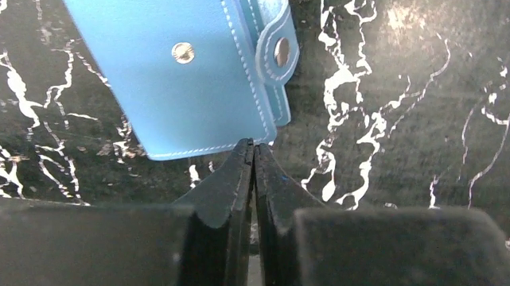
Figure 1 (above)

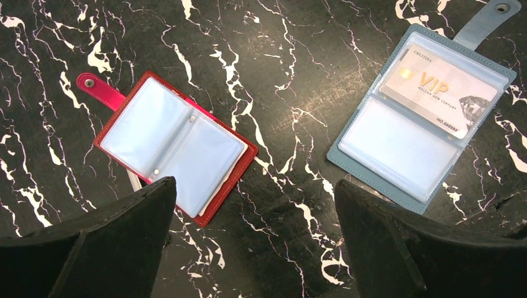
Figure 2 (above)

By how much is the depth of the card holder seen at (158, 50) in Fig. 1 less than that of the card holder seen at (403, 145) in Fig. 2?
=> 11.3 centimeters
